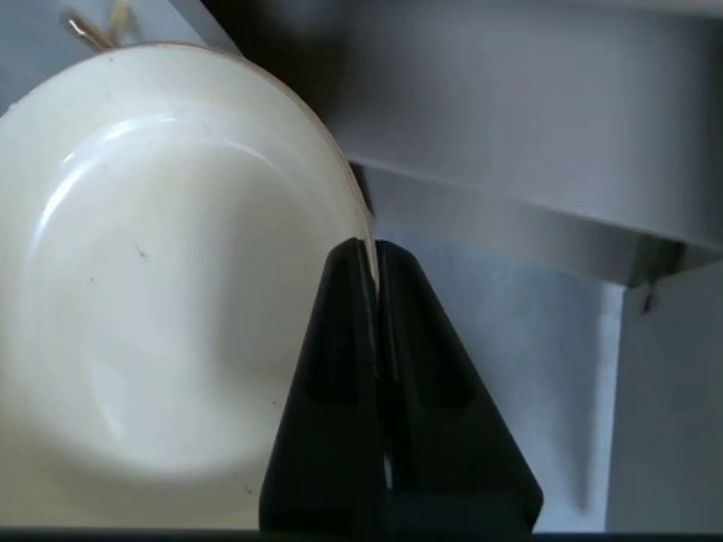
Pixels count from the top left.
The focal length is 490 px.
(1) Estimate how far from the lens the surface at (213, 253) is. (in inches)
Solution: 6.4in
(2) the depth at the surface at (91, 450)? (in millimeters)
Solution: 165mm
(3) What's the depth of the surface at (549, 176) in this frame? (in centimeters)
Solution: 50.8cm
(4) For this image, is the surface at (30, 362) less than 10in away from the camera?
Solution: yes
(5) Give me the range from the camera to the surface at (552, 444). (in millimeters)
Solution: 831mm
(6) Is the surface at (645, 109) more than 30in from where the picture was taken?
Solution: no
